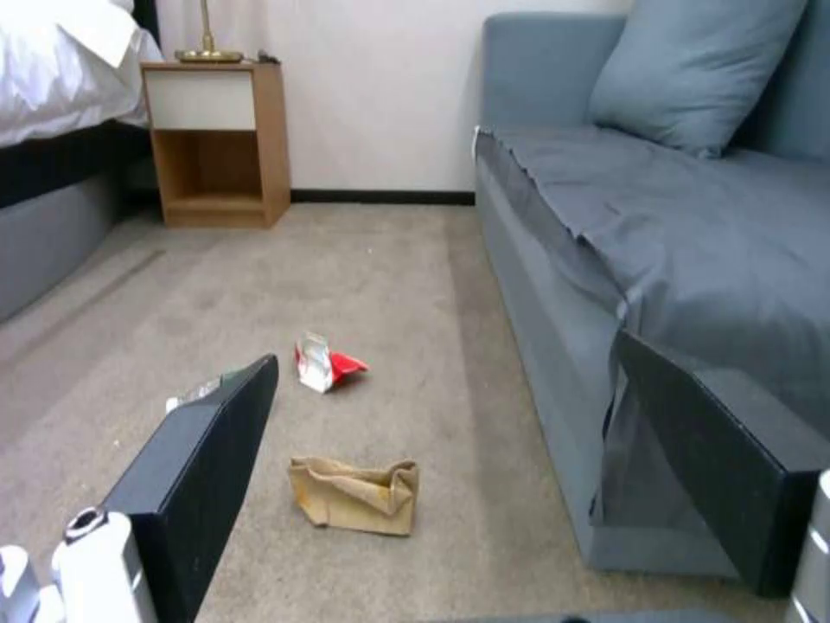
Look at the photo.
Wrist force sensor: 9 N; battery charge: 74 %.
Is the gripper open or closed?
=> The gripper is open.
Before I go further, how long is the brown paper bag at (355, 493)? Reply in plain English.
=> About 17.3 cm.
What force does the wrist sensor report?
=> 9 N.
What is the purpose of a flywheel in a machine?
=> A flywheel stores rotational energy and helps to keep the speed of the machine steady.
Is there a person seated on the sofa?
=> No, there is nobody seated on the sofa.
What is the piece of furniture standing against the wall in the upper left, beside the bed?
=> It is a small wooden nightstand with a pale drawer and an open shelf.
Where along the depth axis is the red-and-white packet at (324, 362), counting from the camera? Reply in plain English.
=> It's 82.7 cm away.
